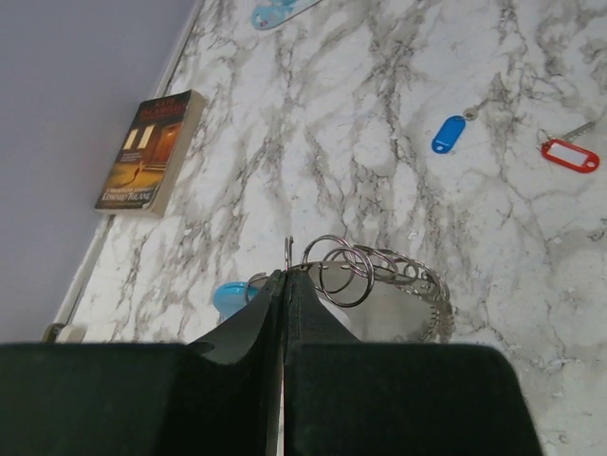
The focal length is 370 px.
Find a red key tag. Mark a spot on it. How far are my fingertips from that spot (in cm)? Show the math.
Where the fingertips would meet: pixel (288, 279), depth ≈ 14.9 cm
Red key tag: pixel (561, 152), depth ≈ 34.6 cm
Ahead = object depth − fingertip depth = 34.6 − 14.9 = 19.7 cm
Right of the fingertips ≈ 24.7 cm
Down from the fingertips ≈ -9.4 cm
Total distance = √(ahead² + right² + down²) = √(19.7² + 24.7² + (-9.4)²) = 33.0 cm
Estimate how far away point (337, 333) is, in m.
0.084
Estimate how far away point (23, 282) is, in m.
0.477
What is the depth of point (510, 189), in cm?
35.3
